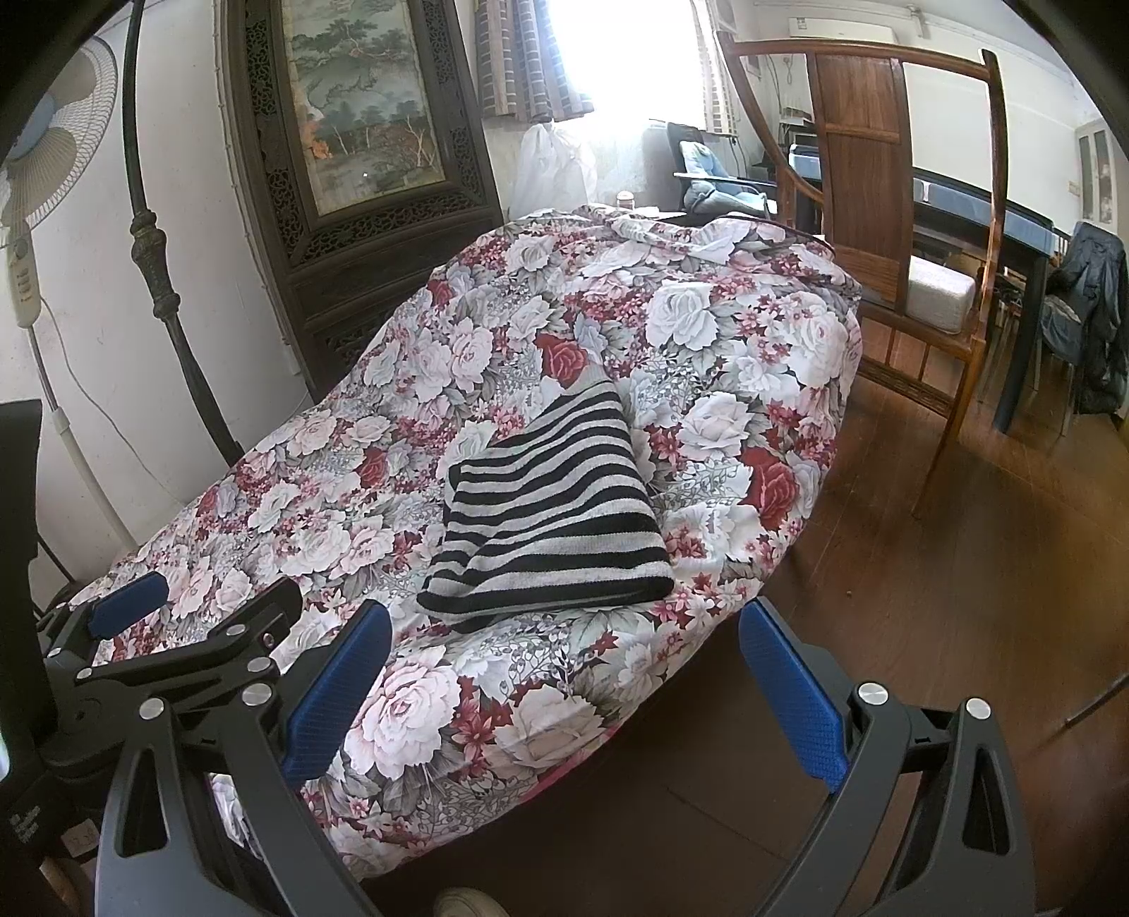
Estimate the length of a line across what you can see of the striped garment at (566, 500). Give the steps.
True span ≈ 18.5 cm
Opposite edges: (444, 538), (640, 478)
Span in pixels = √((640 - 444)² + (538 - 478)²) = 205 px
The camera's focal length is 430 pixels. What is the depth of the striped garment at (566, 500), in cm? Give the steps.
Distance = focal length · true span / span in pixels = 430 · 18.5 / 205 = 38.8 cm
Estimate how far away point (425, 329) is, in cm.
61.3
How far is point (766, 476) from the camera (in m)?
0.349
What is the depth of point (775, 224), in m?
0.395
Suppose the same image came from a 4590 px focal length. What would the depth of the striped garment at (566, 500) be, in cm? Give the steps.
Distance = focal length · true span / span in pixels = 4590 · 18.5 / 205 = 414.2 cm
